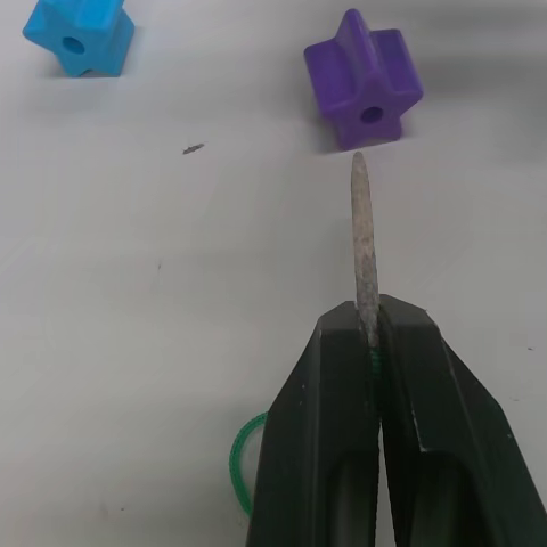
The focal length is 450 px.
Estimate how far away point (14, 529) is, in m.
0.110
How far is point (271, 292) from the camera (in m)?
0.131
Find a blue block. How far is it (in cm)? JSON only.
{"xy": [88, 33], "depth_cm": 16.0}
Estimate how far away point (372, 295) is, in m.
0.093
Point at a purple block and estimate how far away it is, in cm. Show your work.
Pixel: (366, 82)
Edges: (341, 23), (387, 139)
Apparent size = √((387 − 341)² + (139 − 23)²) = 125 px
Physical size ≈ 3.9 cm
Distance = focal length × physical size / apparent size = 450 × 3.9 / 125 = 14.0 cm
